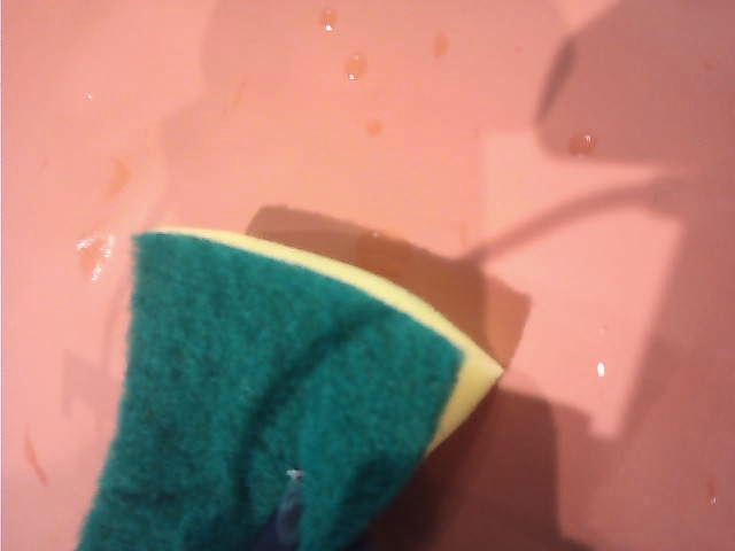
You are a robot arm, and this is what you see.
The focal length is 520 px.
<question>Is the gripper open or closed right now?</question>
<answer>I can't tell, because the gripper's fingers can't be clearly made out in this photo.</answer>
<question>What distance separates the sponge at x=277, y=392 from point x=161, y=307 (cm)? A rough figure will do. Write numbers in words.</question>
<answer>three centimetres</answer>
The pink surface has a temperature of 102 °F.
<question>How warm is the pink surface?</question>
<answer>The pink surface is at 102 °F.</answer>
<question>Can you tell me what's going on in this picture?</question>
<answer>A green and yellow scouring sponge is seen close up over a pink surface dotted with droplets, with shadows falling across it.</answer>
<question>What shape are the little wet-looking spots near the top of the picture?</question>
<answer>Small and roundish</answer>
<question>Tell me the distance from the viewpoint to the sponge at x=277, y=392. Give it in cm. A rough figure will do. Write numbers in words.</question>
<answer>nine centimetres</answer>
